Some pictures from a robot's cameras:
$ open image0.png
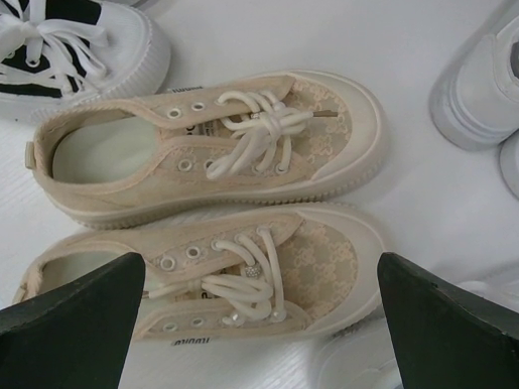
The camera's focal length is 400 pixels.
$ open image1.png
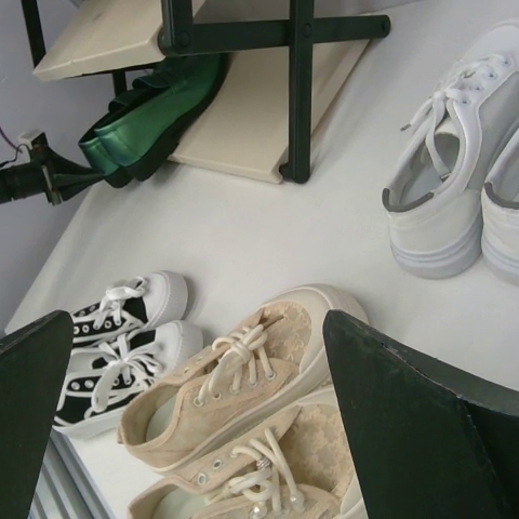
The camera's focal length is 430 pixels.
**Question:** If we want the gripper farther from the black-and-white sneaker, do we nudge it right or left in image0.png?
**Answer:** Right.

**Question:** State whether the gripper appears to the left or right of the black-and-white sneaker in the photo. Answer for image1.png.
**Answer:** Right.

